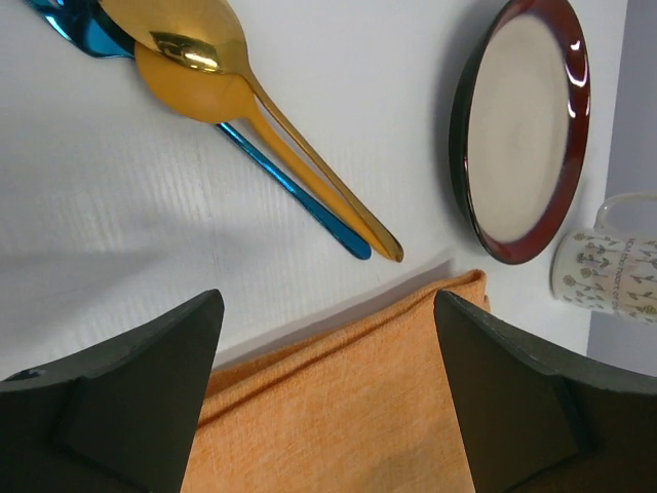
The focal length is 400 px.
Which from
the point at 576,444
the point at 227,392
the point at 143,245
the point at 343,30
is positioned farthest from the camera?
the point at 343,30

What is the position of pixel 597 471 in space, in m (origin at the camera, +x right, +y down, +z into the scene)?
(0.041, 0.034, 0.062)

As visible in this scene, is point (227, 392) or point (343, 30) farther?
point (343, 30)

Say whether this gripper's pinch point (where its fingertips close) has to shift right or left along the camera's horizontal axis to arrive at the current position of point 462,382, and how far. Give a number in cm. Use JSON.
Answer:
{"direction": "right", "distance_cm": 4.0}

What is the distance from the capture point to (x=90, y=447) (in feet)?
0.225

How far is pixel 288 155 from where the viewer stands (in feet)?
0.624

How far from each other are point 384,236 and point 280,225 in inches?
2.82

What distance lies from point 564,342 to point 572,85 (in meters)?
0.309

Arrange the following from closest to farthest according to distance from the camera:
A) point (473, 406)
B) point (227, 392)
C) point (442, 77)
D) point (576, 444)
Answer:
point (576, 444) < point (473, 406) < point (227, 392) < point (442, 77)

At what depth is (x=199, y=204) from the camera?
0.172 m

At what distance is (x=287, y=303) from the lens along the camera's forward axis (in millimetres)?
213

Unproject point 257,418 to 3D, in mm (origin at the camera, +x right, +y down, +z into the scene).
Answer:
(-36, 80, 194)

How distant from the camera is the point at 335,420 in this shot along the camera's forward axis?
0.784 ft

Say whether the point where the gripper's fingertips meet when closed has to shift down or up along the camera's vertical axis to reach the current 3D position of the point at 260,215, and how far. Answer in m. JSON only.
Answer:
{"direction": "up", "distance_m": 0.035}

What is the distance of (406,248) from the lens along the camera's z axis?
266mm

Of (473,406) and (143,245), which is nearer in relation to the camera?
(473,406)

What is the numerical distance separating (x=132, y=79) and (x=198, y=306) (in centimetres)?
9.0

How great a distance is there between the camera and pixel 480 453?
0.104 metres

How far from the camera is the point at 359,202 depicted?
0.224 meters

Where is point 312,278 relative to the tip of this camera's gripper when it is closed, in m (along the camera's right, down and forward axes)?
(-0.009, -0.003, 0.071)

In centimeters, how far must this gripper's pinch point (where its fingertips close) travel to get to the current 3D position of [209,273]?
6.2

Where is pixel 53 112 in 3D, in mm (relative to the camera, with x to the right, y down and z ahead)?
(-93, -47, 133)

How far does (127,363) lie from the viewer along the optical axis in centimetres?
8.2

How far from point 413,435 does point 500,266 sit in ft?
0.535

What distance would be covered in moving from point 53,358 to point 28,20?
11.4 centimetres

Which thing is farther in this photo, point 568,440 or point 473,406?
point 473,406

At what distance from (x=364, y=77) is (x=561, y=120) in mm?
233
